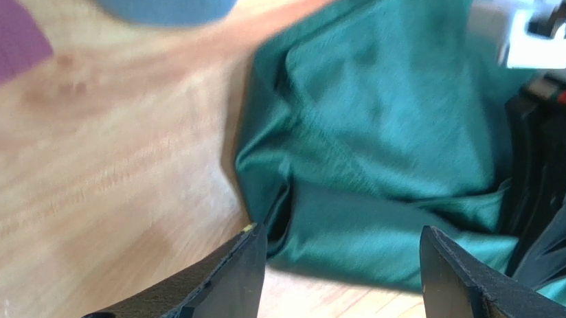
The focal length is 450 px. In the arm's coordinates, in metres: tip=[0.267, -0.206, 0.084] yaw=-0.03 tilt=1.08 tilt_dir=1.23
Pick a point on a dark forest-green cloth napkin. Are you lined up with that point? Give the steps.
Dark forest-green cloth napkin: pixel (374, 155)
Spot straight below the gripper: (263, 238)
Gap right in the picture ≈ 0.064 m
Gap up in the picture ≈ 0.047 m
Picture right, in the arm's axes = (cos(yaw), sin(yaw)) = (cos(-0.03), sin(-0.03)) = (1.000, -0.030)
Picture up, in the arm's axes = (-sin(yaw), cos(yaw)) = (0.030, 1.000)
Move = gap right × picture right + gap up × picture up = 0.064 × (1.000, -0.030) + 0.047 × (0.030, 1.000) = (0.065, 0.045) m
Target = tip + move = (0.267, -0.206) + (0.065, 0.045) = (0.332, -0.161) m
Distance to move = √(0.065² + 0.045²) = 0.079 m
Lined up (within 0.02 m)? 0.079 ≥ 0.02, so no
